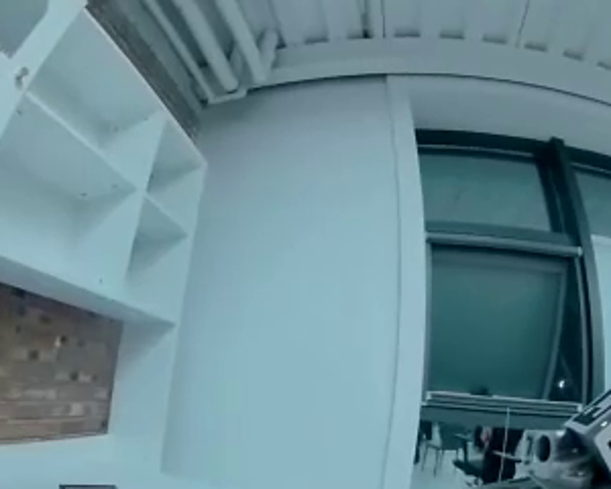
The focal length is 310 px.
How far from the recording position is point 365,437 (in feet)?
3.11

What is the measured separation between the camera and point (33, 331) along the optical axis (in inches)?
26.41

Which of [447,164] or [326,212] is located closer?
[326,212]

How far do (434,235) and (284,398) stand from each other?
106.6 cm

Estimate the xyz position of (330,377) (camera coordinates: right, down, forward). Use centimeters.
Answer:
(10.6, 47.6, 105.7)

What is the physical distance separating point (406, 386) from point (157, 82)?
175.4cm

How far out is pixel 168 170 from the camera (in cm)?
118.1

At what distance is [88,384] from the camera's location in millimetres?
838

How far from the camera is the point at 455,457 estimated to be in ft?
3.81

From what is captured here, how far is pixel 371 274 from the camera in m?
1.23

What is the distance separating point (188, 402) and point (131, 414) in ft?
0.93

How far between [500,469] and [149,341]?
1631 millimetres

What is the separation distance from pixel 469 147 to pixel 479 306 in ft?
3.08

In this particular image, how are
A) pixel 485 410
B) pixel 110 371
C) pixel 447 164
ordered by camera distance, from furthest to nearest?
pixel 447 164, pixel 485 410, pixel 110 371

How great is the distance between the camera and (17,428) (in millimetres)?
525

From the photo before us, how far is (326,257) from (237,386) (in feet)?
2.07

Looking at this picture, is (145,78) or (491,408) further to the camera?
(145,78)

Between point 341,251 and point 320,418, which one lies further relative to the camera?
point 341,251

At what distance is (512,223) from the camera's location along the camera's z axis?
1.65 meters

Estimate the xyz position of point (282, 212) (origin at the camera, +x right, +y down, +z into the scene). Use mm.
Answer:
(-101, -142, 1414)

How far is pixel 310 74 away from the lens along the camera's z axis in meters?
1.73

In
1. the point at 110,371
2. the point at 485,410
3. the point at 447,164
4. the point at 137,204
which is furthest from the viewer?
the point at 447,164

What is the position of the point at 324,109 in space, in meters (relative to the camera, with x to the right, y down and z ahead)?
(0.113, -0.713, 1.684)
